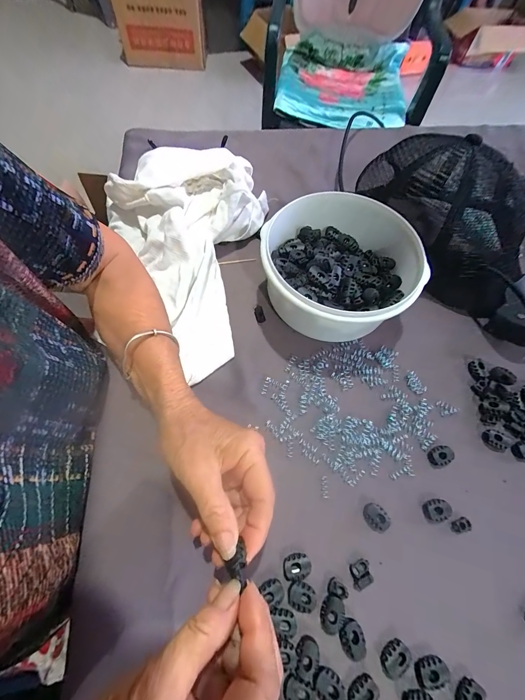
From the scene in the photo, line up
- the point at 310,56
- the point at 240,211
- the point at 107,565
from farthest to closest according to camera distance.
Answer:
1. the point at 310,56
2. the point at 240,211
3. the point at 107,565

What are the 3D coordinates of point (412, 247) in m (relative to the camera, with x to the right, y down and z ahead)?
(0.159, -0.109, 0.309)

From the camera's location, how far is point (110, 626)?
0.714ft

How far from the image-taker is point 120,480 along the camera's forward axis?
0.26 m

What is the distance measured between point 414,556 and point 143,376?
0.921 ft

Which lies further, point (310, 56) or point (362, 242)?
point (310, 56)

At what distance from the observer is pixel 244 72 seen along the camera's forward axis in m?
1.53

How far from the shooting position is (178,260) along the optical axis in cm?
33.6

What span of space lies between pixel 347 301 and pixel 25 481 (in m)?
0.29

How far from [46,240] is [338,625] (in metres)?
0.37

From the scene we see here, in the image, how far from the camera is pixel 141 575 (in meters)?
0.23

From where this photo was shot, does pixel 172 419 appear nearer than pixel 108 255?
Yes

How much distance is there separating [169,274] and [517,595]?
17.49 inches

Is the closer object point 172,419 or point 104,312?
point 172,419

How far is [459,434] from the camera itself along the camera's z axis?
29.2cm

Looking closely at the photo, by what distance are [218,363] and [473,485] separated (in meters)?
0.27

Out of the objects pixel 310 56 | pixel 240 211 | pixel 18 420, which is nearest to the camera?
pixel 18 420

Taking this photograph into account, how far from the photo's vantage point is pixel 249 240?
38.0cm

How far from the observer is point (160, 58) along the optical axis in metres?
1.43

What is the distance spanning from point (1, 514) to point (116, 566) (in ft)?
0.35

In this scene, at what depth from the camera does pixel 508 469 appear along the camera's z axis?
27.9 centimetres

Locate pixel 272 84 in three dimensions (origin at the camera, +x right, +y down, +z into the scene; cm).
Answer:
(2.9, -72.8, 79.8)

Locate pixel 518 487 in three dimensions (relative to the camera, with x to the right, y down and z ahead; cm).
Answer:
(24.0, 12.8, 27.2)
